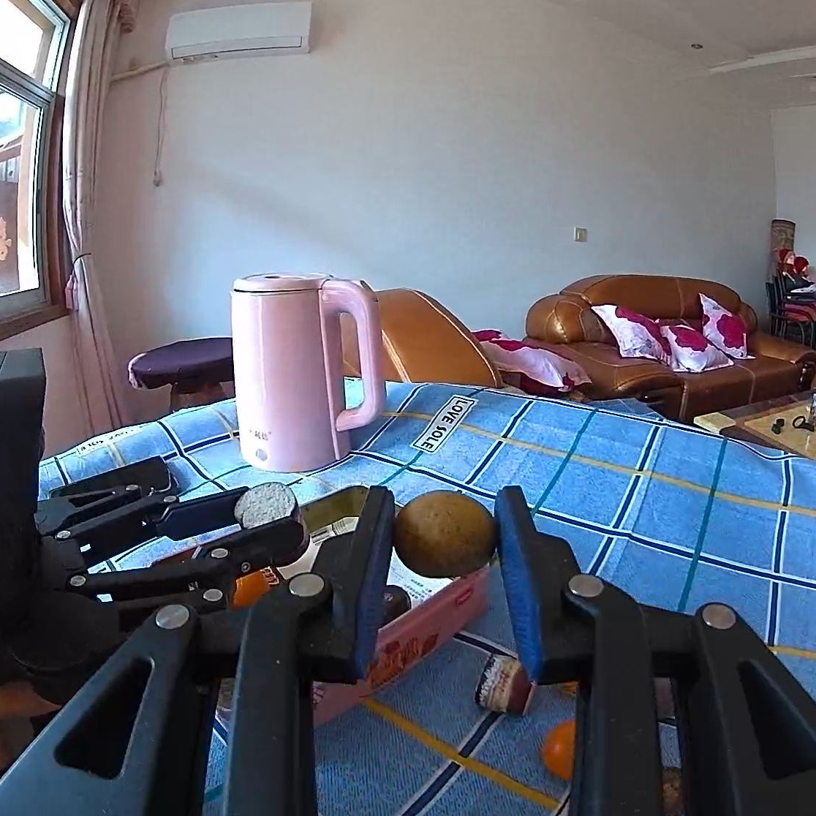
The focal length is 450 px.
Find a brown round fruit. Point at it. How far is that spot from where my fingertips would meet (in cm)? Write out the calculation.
Where the fingertips would meet: at (444, 506), depth ≈ 12.9 cm
Brown round fruit: at (444, 534), depth ≈ 10.7 cm
Forward = object depth - fingertip depth = 10.7 - 12.9 = -2.2 cm
Right of the fingertips ≈ 0.0 cm
Down from the fingertips ≈ 0.1 cm
Distance = √(forward² + right² + down²) = √((-2.2)² + 0.0² + 0.1²) = 2.2 cm
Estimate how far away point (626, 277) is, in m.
2.684
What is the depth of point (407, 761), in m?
0.171
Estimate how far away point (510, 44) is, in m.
2.206
